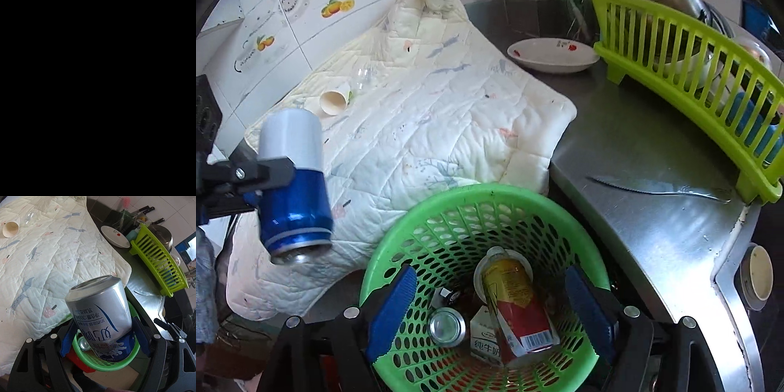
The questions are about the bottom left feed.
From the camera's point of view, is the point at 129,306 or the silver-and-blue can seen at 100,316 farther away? point at 129,306
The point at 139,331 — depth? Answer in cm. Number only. 8.7
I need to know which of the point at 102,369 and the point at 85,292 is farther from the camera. point at 102,369
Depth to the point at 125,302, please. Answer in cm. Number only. 9.2
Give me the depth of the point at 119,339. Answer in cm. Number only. 9.1
